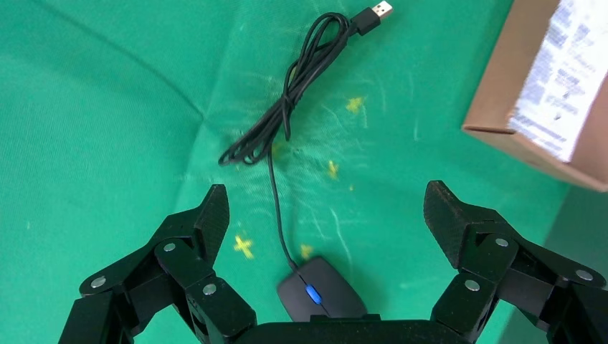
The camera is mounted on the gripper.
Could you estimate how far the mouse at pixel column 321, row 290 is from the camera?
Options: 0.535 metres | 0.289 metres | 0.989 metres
0.289 metres
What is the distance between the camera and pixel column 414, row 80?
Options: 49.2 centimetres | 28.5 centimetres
28.5 centimetres
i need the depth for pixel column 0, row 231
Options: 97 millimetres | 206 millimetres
206 millimetres
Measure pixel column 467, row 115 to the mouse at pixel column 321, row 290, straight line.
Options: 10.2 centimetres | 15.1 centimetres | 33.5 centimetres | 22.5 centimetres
22.5 centimetres
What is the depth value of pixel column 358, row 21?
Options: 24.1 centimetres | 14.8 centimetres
24.1 centimetres
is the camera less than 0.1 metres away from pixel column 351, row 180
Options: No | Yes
No
